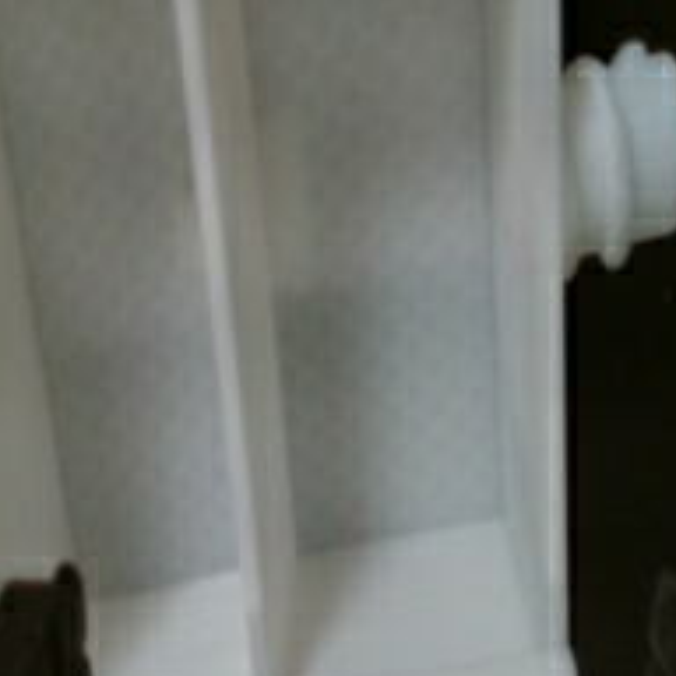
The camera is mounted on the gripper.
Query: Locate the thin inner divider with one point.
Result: (241, 290)
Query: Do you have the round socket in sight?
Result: no
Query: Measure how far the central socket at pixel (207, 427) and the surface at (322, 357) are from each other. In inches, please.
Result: I don't see any central socket in this image.
